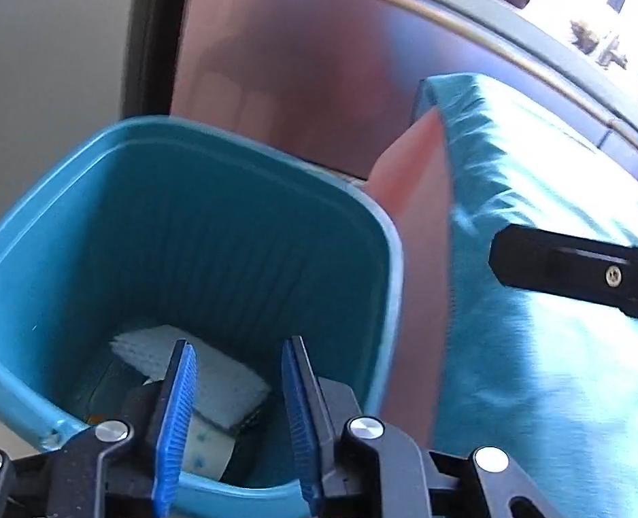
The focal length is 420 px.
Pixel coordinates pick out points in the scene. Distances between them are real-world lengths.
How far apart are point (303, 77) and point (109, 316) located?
0.435 m

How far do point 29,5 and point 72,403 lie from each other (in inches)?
18.98

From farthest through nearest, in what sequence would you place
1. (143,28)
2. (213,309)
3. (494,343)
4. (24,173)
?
(24,173), (143,28), (213,309), (494,343)

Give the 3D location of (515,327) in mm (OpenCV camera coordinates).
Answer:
(82, 28, 158)

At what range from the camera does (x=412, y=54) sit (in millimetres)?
534

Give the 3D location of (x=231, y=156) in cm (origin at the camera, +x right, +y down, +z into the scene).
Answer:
(-5.2, -6.3, 24.8)

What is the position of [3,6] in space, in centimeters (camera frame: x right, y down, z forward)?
(-39.3, -33.6, 35.6)

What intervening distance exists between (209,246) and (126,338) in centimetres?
11.2

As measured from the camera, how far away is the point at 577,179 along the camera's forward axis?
0.299 m

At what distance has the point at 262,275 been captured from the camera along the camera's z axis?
29.3 cm

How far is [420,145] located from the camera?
42.4 centimetres

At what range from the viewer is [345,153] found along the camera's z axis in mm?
663

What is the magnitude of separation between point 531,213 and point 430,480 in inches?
7.33

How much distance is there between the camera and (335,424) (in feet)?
0.280

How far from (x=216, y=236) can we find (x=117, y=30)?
0.340 metres

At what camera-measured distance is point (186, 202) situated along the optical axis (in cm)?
26.3

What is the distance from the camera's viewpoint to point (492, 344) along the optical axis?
0.162m

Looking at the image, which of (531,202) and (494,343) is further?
(531,202)

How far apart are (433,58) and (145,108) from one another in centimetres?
44.8

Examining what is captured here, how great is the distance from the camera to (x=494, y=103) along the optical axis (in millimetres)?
330

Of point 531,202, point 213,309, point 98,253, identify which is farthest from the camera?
point 213,309
